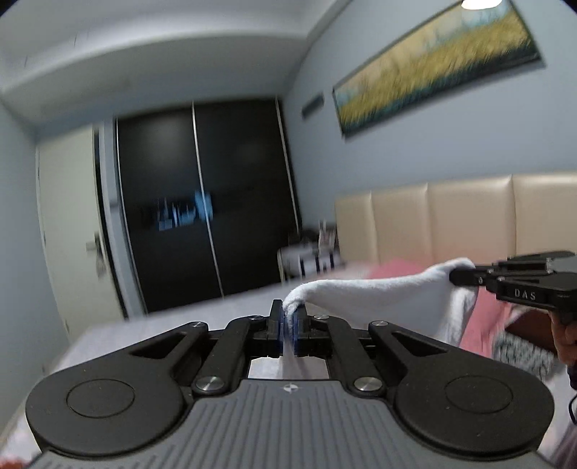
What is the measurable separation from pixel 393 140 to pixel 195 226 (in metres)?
1.829

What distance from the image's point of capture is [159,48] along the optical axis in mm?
1443

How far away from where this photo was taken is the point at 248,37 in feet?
5.321

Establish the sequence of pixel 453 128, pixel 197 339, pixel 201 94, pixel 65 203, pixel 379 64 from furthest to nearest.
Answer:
pixel 201 94 > pixel 65 203 > pixel 379 64 > pixel 453 128 > pixel 197 339

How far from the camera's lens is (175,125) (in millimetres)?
2250

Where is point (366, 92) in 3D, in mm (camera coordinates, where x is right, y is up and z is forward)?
(476, 927, 1454)

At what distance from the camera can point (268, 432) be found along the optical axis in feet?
0.146

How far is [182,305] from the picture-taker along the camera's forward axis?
2360 mm

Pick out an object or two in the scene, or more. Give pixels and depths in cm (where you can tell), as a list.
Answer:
- white cloth garment (390, 292)
- beige padded headboard (469, 217): 95.4 cm

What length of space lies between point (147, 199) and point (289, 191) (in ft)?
4.593

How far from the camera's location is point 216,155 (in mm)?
2419

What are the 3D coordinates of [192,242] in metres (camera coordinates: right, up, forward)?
(-0.903, -0.016, 2.384)

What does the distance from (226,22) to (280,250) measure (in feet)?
6.679

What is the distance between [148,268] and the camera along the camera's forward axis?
7.346 ft

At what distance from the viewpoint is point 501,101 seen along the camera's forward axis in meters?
0.724

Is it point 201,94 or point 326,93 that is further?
point 201,94

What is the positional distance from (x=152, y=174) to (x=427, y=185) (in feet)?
7.281

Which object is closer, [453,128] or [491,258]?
[491,258]
